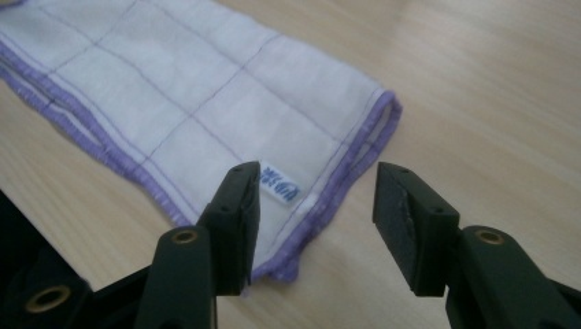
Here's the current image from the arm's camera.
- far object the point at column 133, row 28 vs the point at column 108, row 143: the point at column 133, row 28
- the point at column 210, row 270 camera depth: 6 centimetres
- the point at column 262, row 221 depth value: 15 centimetres
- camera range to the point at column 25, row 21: 22 centimetres
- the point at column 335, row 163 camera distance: 16 centimetres
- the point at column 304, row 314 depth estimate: 13 centimetres
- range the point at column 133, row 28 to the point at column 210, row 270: 22 centimetres
